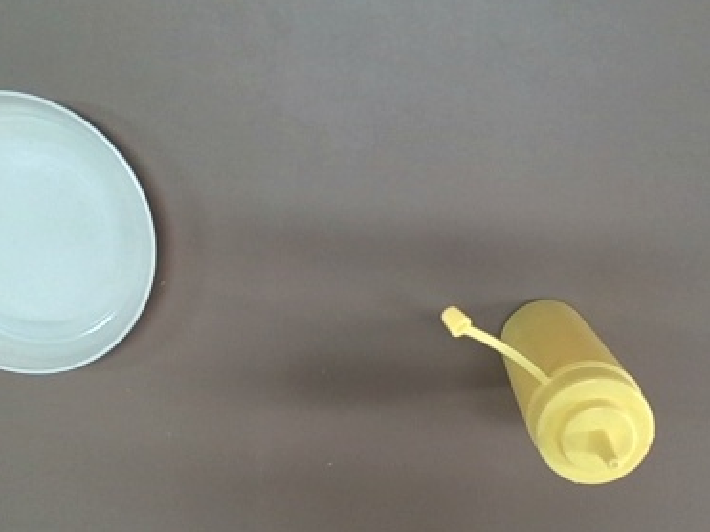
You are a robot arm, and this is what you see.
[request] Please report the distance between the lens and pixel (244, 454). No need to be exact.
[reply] 57 cm
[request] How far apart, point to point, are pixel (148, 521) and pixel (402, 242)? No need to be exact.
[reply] 31 cm
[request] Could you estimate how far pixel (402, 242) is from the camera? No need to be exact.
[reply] 53 cm
